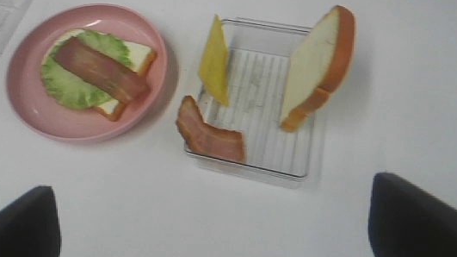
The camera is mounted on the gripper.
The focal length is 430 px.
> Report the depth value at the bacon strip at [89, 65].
The depth is 54 centimetres.
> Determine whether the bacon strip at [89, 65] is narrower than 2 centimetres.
No
